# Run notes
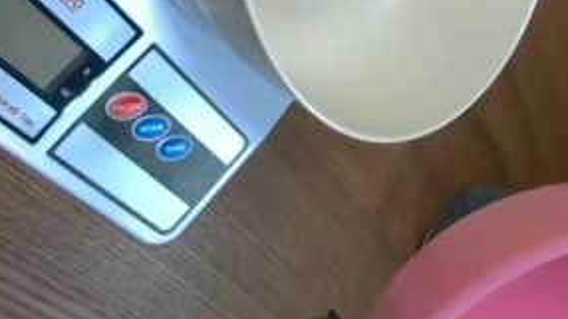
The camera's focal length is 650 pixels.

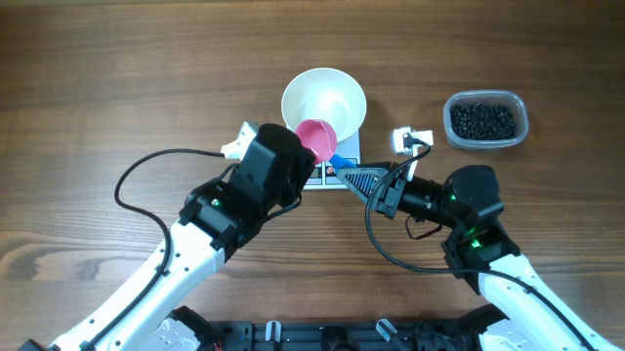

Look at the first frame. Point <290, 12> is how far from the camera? About 10.3 inches.
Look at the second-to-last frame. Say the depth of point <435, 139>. About 16.6 inches.
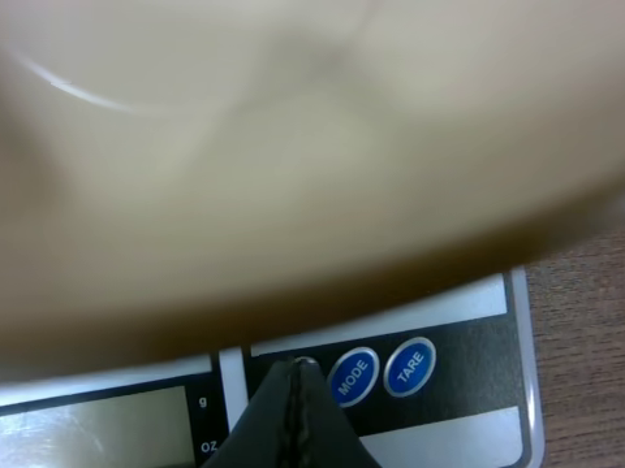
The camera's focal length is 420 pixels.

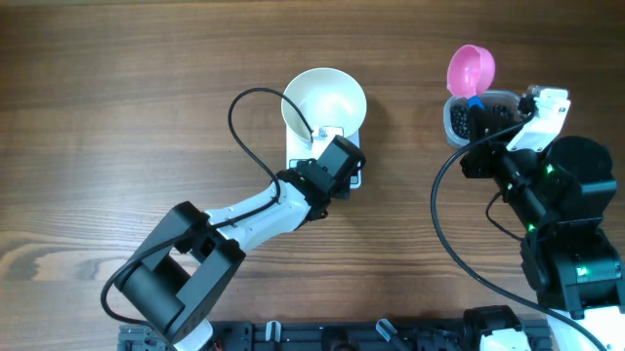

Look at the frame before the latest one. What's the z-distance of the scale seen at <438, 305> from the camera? About 4.1 inches.
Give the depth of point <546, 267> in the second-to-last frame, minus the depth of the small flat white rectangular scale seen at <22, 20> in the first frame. -3.3 inches.
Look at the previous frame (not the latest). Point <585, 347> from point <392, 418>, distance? About 2.8 inches.
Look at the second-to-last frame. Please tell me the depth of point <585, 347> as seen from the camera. About 5.2 inches.
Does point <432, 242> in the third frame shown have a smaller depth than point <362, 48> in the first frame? Yes.
